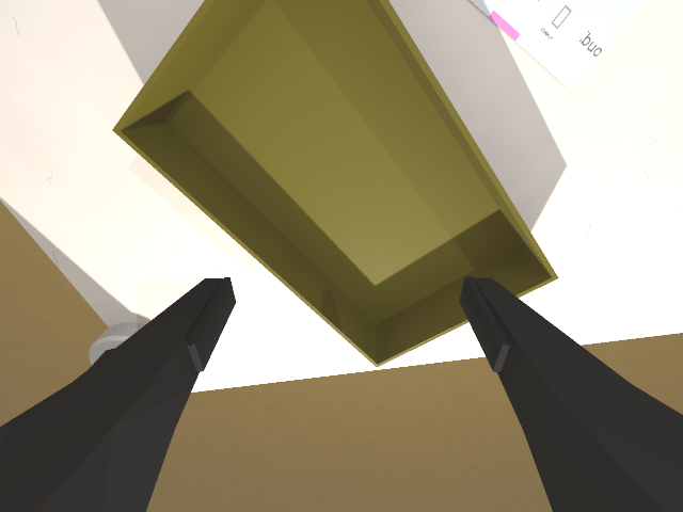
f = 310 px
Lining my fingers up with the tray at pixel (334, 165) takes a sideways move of 0.8 centimeters to the left.
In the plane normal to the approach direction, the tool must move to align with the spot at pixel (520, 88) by 9.7 centimeters to the right and 5.3 centimeters up.
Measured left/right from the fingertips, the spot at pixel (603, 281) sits 19.5 centimeters to the right.
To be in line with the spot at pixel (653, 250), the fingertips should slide 21.8 centimeters to the right.
